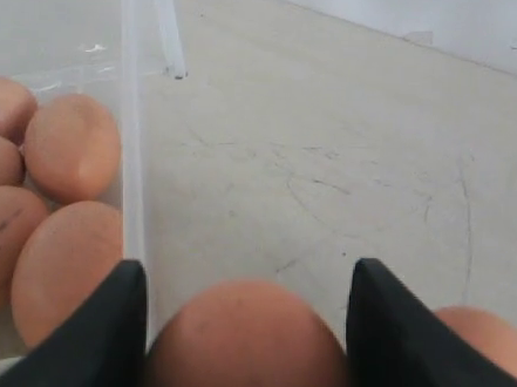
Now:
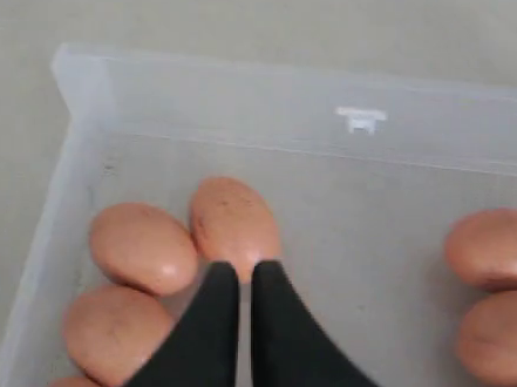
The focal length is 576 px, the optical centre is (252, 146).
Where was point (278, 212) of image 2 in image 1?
out of view
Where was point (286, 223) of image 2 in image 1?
out of view
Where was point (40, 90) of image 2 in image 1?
out of view
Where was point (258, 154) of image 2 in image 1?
out of view
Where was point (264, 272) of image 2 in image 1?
on the gripper
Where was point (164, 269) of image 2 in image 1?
out of view
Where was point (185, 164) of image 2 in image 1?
out of view
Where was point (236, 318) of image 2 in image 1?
on the gripper
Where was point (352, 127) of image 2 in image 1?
out of view
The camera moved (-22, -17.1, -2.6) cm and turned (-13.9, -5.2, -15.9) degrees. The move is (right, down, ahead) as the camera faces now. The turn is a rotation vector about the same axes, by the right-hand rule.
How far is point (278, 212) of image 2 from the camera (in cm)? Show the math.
Same point in image 1: out of view, so can't triangulate
Depth ≈ 34.8 cm
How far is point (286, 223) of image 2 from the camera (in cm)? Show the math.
Same point in image 1: out of view, so can't triangulate
Depth ≈ 34.4 cm
